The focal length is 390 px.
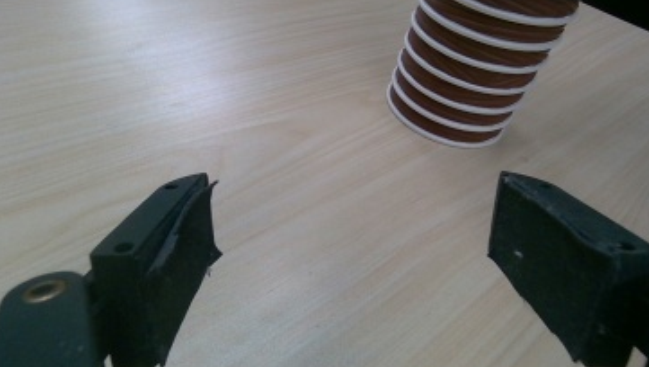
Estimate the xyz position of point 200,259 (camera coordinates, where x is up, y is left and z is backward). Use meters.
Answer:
(-0.018, 0.029, -0.090)

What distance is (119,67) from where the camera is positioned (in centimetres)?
26.2

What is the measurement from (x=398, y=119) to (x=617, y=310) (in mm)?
215

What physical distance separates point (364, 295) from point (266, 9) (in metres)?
0.288

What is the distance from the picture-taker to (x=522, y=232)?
0.088 metres

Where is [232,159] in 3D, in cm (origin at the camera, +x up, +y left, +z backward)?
(1.4, 5.2, -22.1)

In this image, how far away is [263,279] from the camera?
0.175 m

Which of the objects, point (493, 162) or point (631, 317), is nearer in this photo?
point (631, 317)

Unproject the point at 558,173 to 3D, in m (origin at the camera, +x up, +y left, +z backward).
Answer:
(0.007, -0.155, -0.262)

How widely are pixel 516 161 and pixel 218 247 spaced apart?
20.1cm

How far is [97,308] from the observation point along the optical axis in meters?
0.064

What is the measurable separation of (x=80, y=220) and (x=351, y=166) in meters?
0.144

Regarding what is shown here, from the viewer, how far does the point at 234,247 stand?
0.183m

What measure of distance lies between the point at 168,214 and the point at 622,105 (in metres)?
0.401

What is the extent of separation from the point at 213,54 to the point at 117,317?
0.856ft

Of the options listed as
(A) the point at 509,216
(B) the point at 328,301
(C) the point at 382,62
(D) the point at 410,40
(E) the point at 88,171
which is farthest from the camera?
(C) the point at 382,62

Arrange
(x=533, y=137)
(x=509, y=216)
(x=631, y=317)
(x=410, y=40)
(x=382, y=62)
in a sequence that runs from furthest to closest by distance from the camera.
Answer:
(x=382, y=62), (x=533, y=137), (x=410, y=40), (x=509, y=216), (x=631, y=317)

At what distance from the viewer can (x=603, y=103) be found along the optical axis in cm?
33.9

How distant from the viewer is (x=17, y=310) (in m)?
0.057

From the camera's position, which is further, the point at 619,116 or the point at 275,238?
the point at 619,116

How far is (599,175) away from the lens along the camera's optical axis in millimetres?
267

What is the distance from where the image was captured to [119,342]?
0.219ft

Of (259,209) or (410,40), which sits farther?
(410,40)
